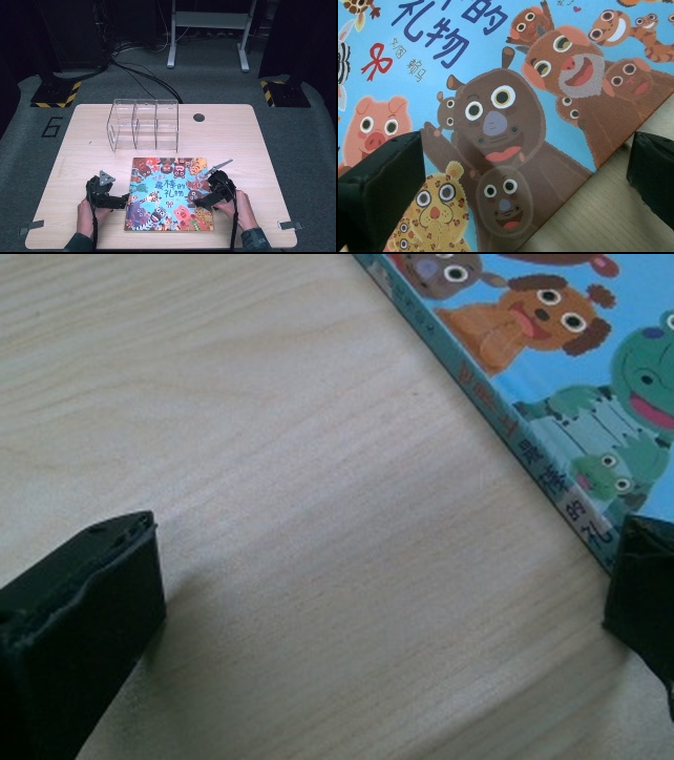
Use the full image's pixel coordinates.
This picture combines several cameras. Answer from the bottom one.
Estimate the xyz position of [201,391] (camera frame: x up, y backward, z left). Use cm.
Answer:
(3.1, -12.5, 3.7)

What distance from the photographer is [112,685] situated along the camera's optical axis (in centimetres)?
7.1

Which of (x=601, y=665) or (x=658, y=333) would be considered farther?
(x=658, y=333)

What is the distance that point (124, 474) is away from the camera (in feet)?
0.38

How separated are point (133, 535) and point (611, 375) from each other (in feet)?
0.40

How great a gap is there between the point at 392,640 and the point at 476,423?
0.06 m

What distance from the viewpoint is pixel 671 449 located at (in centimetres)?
11.0

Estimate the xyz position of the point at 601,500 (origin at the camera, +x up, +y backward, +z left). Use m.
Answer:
(0.002, -0.103, -0.060)

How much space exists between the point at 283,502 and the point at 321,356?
45mm

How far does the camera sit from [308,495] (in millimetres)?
112

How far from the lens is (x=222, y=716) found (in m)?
0.09

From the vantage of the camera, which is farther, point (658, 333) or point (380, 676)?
point (658, 333)

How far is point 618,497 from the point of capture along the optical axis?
9.7 centimetres

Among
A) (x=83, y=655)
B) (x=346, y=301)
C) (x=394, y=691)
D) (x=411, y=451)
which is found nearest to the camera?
(x=83, y=655)

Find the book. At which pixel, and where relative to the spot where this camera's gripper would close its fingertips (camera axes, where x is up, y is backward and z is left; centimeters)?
(656, 389), offset (3.8, -0.5, -7.3)

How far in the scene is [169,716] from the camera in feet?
0.30

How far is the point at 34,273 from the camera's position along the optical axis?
0.14 metres

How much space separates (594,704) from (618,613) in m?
0.02
